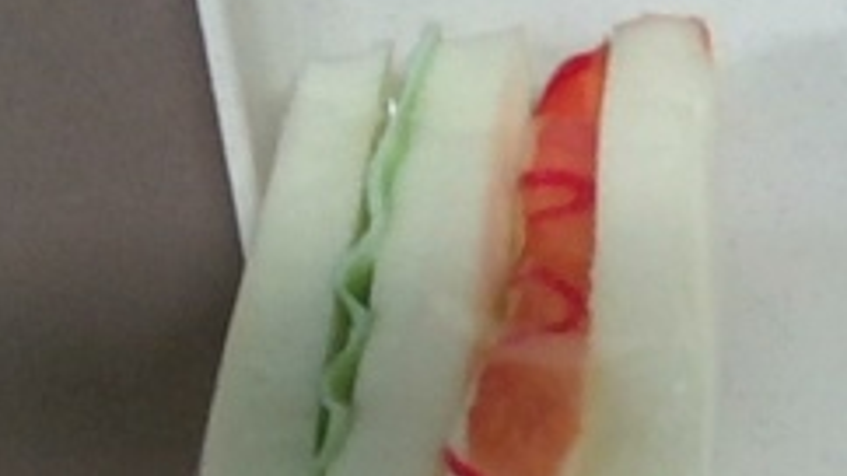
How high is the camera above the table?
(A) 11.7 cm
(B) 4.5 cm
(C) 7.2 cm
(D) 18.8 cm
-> (D)
